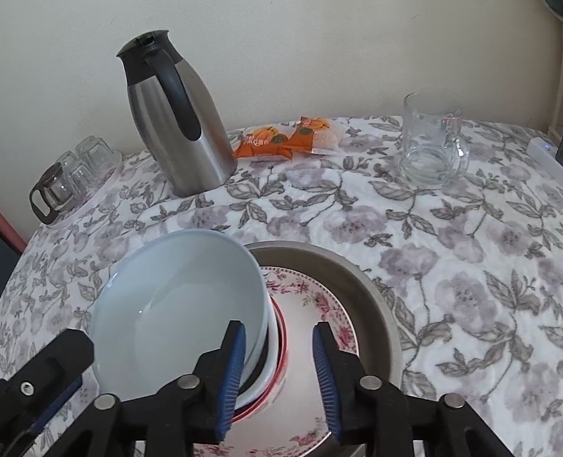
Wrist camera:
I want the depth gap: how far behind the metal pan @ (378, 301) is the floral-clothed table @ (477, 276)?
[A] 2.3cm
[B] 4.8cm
[B]
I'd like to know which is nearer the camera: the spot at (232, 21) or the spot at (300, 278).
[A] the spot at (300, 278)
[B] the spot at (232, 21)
[A]
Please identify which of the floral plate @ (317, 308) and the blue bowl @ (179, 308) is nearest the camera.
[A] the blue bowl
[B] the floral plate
[A]
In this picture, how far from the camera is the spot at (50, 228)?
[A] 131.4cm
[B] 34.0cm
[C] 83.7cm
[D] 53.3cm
[D]
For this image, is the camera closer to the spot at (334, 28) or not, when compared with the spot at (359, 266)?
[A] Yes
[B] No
[B]
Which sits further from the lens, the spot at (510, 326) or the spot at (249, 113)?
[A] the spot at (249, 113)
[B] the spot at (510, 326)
[A]
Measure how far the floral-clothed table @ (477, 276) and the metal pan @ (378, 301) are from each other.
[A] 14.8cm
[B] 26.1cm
[A]
